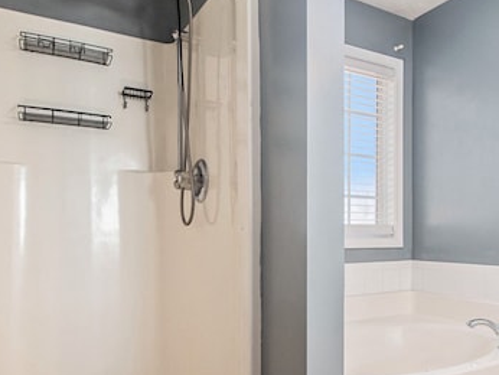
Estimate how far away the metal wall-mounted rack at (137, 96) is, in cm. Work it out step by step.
Edges: (120, 93), (152, 98)
Actual size: about 14.9 cm
Size in pixels = sqrt((152 - 120)^2 + (98 - 93)^2) = 32 px
Focal length: about 440 px
Depth = focal length * actual size / size in pixels = 440 * 14.9 / 32 = 204.9 cm
